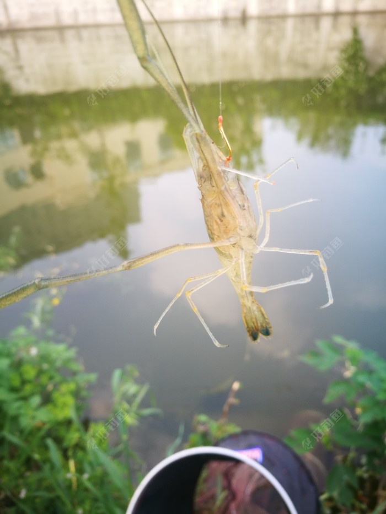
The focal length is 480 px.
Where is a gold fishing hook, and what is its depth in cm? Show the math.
Pixel: (224, 138)
Edges: (219, 116), (230, 160)
Size in pixels = √((230 - 219)² + (160 - 116)²) = 45 px
Actual size ≈ 1.3 cm
Depth = focal length · actual size / size in pixels = 480 · 1.3 / 45 = 13.9 cm
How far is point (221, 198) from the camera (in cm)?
14.2
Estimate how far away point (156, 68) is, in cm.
10.7
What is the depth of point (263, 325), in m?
0.169
